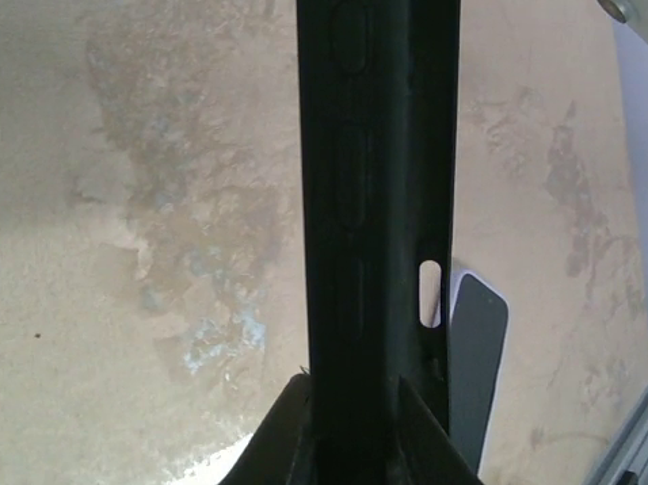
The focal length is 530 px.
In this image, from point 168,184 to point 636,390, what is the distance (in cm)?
61.9

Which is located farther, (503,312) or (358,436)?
(503,312)

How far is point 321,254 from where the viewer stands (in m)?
0.064

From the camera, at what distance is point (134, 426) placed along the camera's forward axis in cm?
20.8

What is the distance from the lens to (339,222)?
6.3 centimetres

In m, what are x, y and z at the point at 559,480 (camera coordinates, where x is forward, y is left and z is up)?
(0.466, -0.207, -0.209)

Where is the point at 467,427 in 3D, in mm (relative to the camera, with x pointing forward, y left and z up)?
(344, -93, -119)

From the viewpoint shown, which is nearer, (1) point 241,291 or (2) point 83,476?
(2) point 83,476

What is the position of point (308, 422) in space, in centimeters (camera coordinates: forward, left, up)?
(7.6, 0.2, -2.5)

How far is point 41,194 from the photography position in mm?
186

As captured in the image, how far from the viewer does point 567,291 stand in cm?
48.6

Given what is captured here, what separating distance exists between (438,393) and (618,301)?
1.785 ft

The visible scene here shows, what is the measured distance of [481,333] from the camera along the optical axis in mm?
358

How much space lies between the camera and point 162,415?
8.49 inches

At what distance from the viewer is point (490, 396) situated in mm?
364

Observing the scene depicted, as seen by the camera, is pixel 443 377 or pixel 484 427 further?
pixel 484 427

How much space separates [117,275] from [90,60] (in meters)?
0.082

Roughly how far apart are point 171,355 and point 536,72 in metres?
0.395

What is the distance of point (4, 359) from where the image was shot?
179 millimetres

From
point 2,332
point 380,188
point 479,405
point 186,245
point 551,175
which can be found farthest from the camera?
point 551,175

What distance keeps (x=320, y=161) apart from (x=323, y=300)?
0.017 meters

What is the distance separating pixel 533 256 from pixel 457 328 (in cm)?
14.2

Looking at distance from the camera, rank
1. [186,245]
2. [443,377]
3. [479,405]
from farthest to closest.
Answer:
[479,405], [186,245], [443,377]
